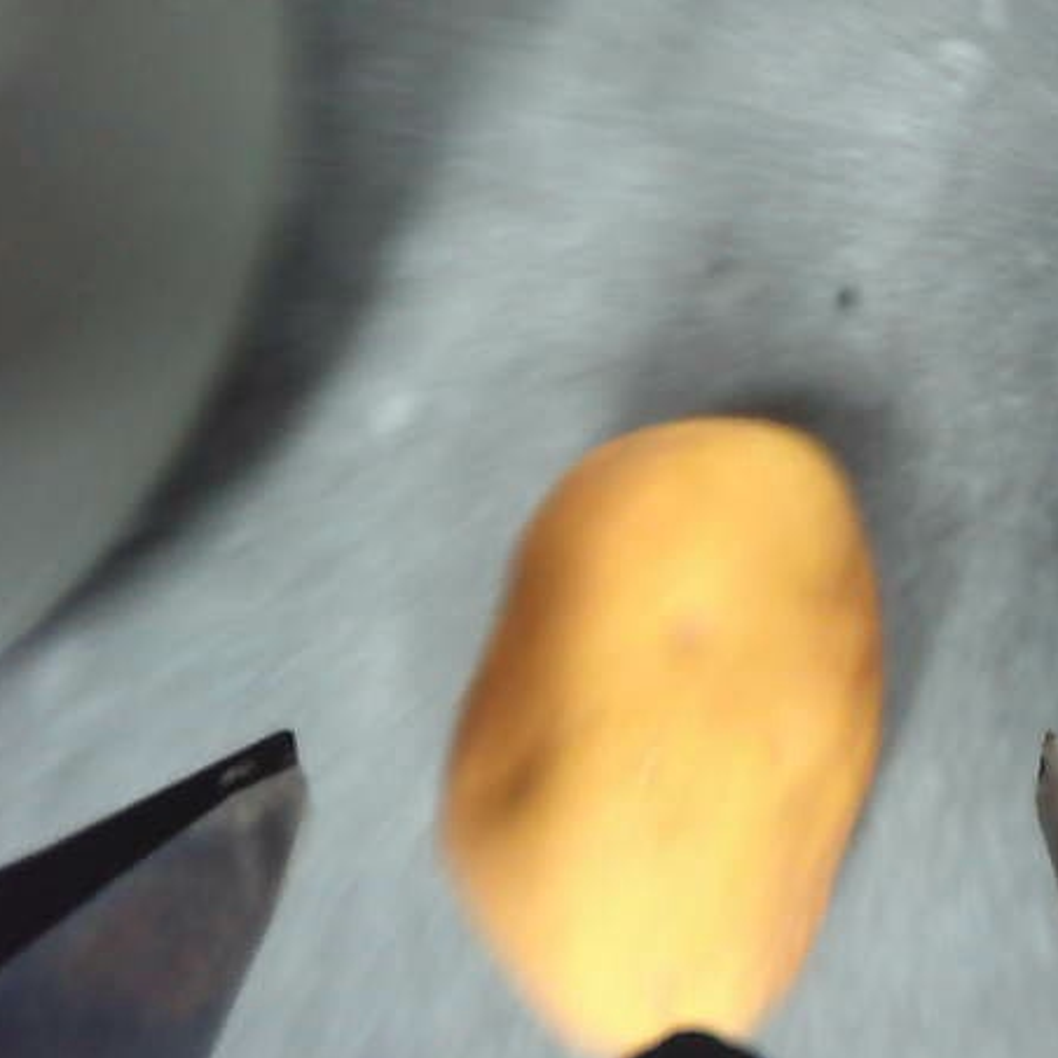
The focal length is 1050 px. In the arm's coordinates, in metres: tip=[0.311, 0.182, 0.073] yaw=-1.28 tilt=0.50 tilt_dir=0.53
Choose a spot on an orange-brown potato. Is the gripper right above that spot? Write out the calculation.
Orange-brown potato: pixel (670, 712)
Going straight down, the gripper lands at: (675, 760)
Gap right in the picture ≈ 0.000 m
Gap up in the picture ≈ 0.005 m
Picture right, in the arm's axes = (cos(yaw), sin(yaw)) = (cos(-1.28), sin(-1.28)) = (0.287, -0.958)
Picture up, in the arm's axes = (-sin(yaw), cos(yaw)) = (0.958, 0.287)
Move = gap right · picture right + gap up · picture up = 0.000 · (0.287, -0.958) + 0.005 · (0.958, 0.287) = (0.005, 0.001) m
Goal = tip + move = (0.311, 0.182) + (0.005, 0.001) = (0.316, 0.183) m
Distance to move = √(0.005² + 0.001²) = 0.005 m
Lined up (within 0.02 m)? 0.005 < 0.02, so yes
